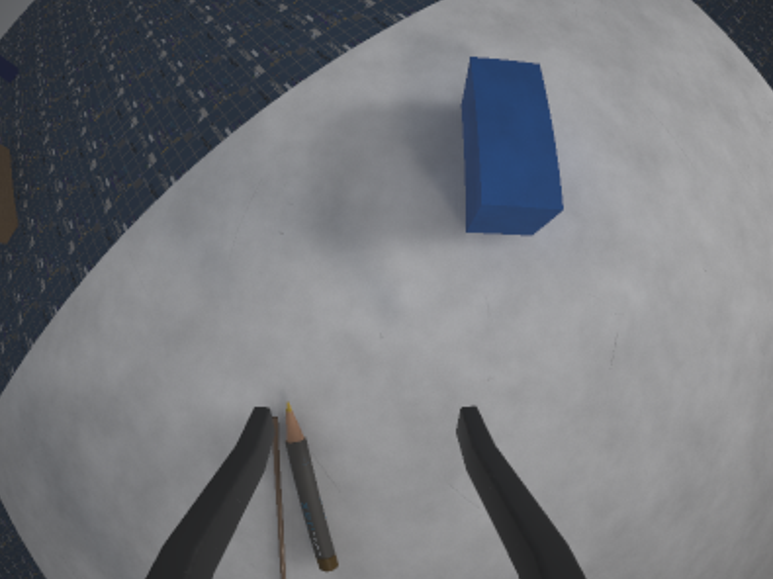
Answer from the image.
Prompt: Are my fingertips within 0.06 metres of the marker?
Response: nope

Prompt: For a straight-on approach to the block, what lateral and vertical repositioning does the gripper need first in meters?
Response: right: 0.074; up: 0.118

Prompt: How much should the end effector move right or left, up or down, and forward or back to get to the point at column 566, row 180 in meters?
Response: right: 0.136; up: 0.100; forward: 0.104

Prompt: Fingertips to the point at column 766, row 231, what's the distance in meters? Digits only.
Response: 0.380

